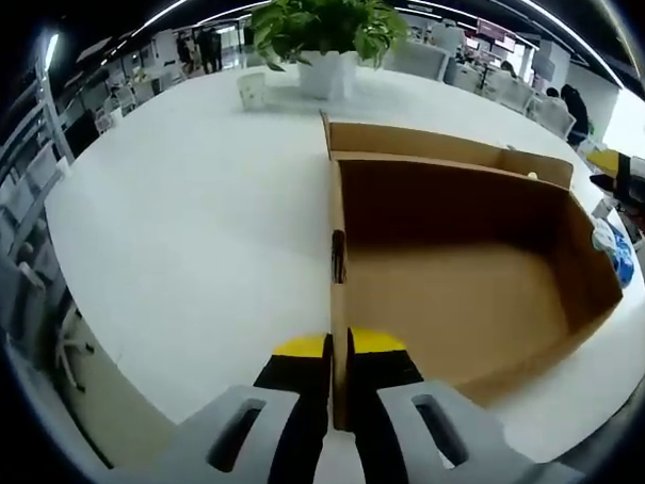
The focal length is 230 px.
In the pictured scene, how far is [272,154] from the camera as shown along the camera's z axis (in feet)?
1.026

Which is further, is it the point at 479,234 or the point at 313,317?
the point at 479,234

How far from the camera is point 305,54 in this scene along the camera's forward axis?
0.357 meters

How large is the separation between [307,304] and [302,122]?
341 millimetres

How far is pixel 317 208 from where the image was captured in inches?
9.54

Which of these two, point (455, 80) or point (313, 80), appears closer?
point (313, 80)

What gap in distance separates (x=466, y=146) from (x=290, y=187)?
0.261 metres

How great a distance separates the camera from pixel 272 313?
174 mm

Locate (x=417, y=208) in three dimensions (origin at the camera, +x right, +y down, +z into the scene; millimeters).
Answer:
(80, -28, 178)

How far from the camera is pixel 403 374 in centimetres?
6.7

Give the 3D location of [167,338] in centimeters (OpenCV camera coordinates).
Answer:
(-14.0, 8.8, 15.5)

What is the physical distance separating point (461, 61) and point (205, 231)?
3.470m

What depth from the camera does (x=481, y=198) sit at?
165 millimetres

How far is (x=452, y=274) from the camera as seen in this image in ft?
0.595

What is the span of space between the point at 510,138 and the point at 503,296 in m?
0.525

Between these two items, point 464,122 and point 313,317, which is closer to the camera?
point 313,317

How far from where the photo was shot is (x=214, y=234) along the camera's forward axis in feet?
0.736

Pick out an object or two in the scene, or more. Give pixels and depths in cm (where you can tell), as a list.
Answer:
- white table (173,220): 24.0 cm
- potted plant (324,30)
- small white cup (252,86): 39.5 cm
- shoe box (461,273): 18.1 cm
